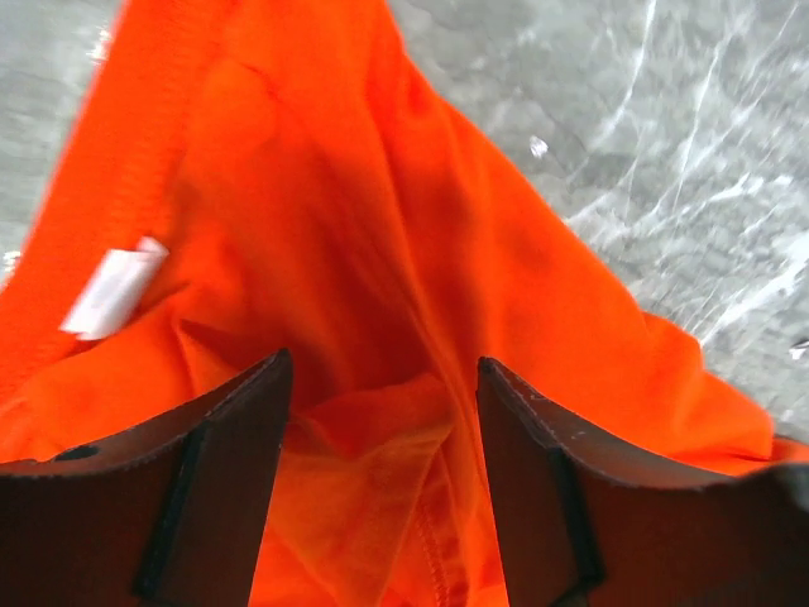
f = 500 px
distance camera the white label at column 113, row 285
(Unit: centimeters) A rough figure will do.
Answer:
13 centimeters
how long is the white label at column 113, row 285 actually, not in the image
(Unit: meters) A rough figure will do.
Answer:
0.03 meters
